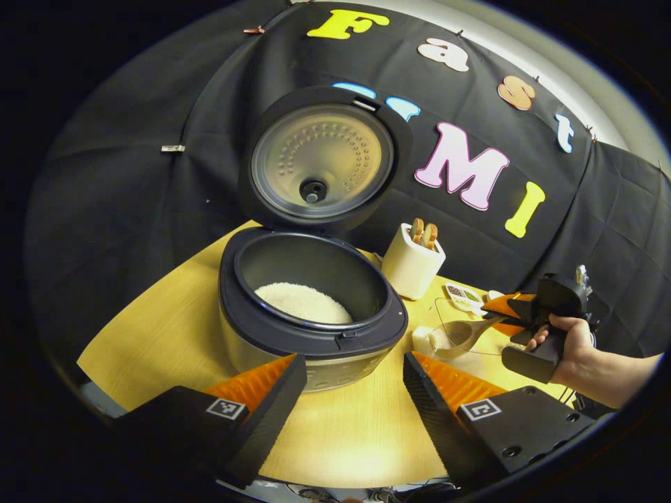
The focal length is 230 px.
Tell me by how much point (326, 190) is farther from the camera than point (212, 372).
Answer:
Roughly 10.3 centimeters.
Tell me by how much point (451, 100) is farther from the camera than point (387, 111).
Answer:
Roughly 33.4 centimeters.
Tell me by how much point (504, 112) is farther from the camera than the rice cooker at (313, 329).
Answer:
Roughly 34.1 centimeters.
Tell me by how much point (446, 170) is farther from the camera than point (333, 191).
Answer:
Roughly 34.2 centimeters.
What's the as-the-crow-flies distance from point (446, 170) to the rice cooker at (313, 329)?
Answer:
I get 75.8 centimeters.
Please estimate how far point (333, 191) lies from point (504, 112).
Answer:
About 90.4 centimeters apart.
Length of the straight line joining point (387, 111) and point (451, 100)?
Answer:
It's about 65.6 centimeters.
